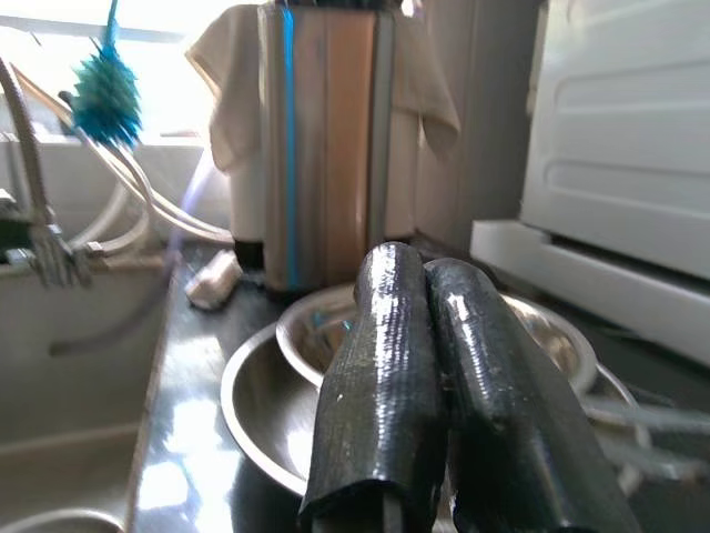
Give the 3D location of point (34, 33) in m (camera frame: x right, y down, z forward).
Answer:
(-0.338, -0.239, 0.471)

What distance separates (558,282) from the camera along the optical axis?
1.543ft

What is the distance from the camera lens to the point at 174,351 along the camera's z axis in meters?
0.30

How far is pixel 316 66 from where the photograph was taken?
344 millimetres

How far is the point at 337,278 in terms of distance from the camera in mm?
391

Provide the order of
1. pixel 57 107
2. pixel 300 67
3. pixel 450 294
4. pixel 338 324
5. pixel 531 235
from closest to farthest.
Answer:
pixel 450 294
pixel 338 324
pixel 300 67
pixel 57 107
pixel 531 235

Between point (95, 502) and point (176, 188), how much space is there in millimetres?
351

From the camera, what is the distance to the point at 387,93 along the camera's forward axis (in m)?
0.36

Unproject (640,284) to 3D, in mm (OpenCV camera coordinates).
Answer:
(250, 22, 388)

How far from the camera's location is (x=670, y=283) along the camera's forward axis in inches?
14.70

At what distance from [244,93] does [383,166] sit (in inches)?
6.19

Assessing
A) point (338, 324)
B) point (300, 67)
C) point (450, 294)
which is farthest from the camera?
point (300, 67)

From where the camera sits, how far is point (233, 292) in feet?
1.32

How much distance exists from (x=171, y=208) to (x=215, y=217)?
0.07m

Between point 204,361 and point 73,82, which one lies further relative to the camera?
point 73,82

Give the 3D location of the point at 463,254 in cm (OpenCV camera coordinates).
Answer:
(13.1, -0.7, 54.1)

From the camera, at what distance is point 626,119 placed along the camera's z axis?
0.40m

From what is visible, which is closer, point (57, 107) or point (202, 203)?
point (57, 107)

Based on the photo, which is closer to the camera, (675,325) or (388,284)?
(388,284)

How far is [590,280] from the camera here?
43.3 cm

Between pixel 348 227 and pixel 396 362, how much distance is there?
0.32m

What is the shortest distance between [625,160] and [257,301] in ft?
1.16
